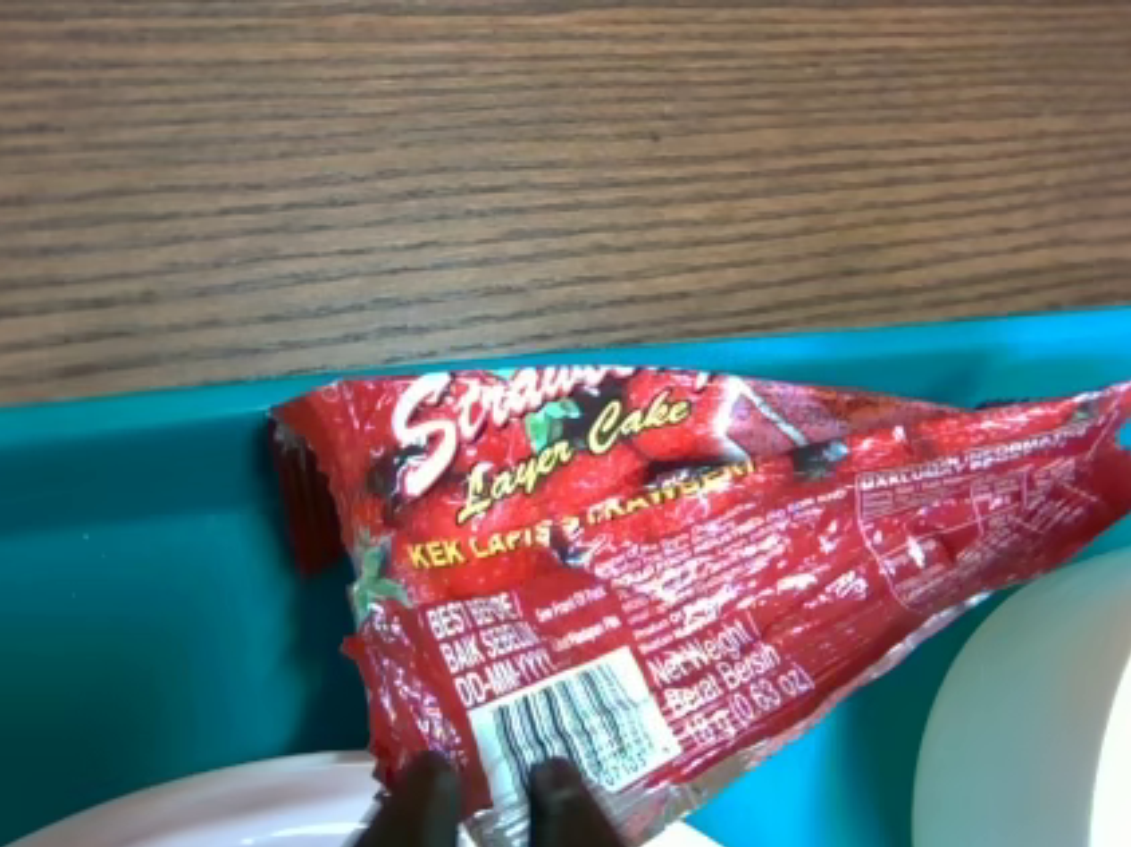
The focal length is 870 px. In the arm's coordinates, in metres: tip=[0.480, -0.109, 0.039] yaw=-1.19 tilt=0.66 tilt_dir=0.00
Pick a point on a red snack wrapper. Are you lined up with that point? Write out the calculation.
Red snack wrapper: pixel (668, 548)
Spot straight below the gripper: (464, 777)
Offset right in the image ≈ 0.032 m
Offset up in the image ≈ 0.029 m
Image right, in the arm's axes = (cos(yaw), sin(yaw)) = (cos(-1.19), sin(-1.19)) = (0.372, -0.928)
Image up, in the arm's axes = (-sin(yaw), cos(yaw)) = (0.928, 0.372)
Move = offset right × image right + offset up × image up = 0.032 × (0.372, -0.928) + 0.029 × (0.928, 0.372) = (0.039, -0.019) m
Target = tip + move = (0.480, -0.109) + (0.039, -0.019) = (0.519, -0.128) m
Distance to move = √(0.039² + (-0.019)²) = 0.043 m
Lined up (within 0.02 m)? 0.043 ≥ 0.02, so no
